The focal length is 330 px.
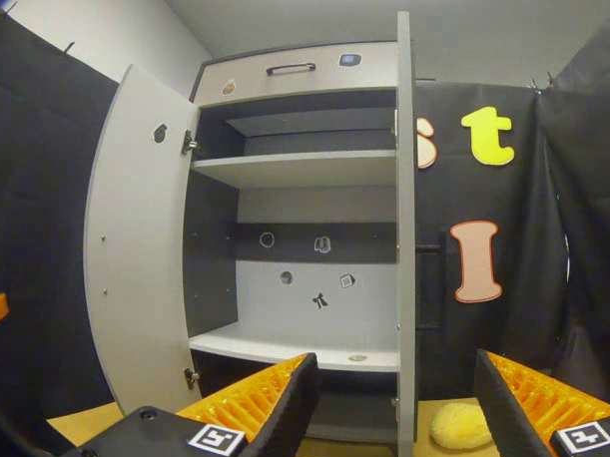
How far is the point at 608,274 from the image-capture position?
1.679 feet

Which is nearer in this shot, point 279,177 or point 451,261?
point 279,177

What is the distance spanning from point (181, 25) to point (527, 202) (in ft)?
7.896

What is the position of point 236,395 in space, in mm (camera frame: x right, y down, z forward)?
(-31, 70, 106)

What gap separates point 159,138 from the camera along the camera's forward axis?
55.0cm

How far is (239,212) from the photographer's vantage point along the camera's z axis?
0.874 m

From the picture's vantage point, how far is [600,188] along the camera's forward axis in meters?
0.529

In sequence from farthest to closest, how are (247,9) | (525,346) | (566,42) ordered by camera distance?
(247,9)
(566,42)
(525,346)

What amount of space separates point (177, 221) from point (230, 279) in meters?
0.267

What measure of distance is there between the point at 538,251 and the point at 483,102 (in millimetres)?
660

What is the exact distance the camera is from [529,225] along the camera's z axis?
843 mm

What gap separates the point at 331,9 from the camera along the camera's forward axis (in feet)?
5.125

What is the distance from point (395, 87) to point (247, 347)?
0.633 m

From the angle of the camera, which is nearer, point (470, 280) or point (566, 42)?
point (470, 280)

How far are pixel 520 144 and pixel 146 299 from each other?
1191 millimetres

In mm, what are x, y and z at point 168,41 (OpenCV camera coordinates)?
(-1080, -1410, 1739)

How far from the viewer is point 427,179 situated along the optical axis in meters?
0.992

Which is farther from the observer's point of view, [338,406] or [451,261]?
[451,261]

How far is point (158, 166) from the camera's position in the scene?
1.834 ft

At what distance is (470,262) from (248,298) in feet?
2.243

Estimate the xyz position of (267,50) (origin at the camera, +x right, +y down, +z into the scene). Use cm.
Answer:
(-11.6, -44.8, 62.6)

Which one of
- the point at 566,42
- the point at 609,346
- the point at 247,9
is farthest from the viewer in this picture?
the point at 247,9

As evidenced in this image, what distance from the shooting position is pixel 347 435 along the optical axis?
19.18 inches
